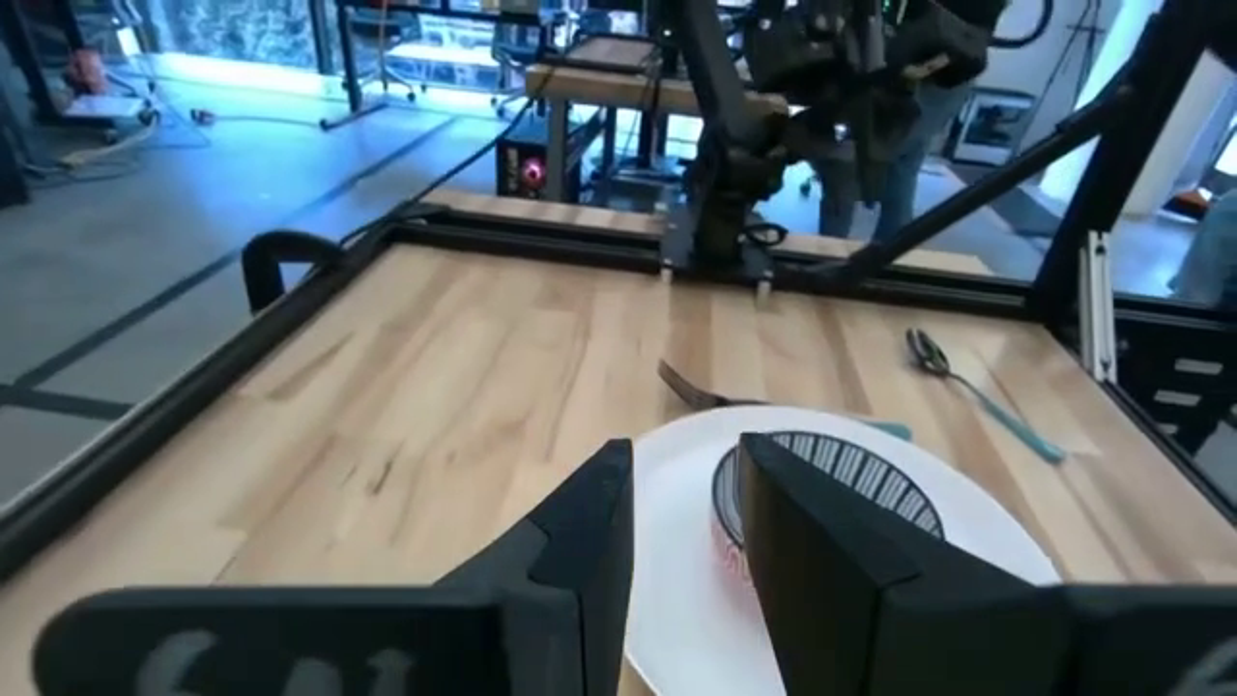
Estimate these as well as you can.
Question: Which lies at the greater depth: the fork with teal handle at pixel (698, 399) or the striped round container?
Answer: The fork with teal handle.

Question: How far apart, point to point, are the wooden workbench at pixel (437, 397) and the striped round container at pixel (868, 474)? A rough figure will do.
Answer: ~12 inches.

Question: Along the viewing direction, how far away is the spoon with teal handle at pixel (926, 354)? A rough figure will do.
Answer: ~23 inches.

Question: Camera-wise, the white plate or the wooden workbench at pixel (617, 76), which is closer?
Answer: The white plate.

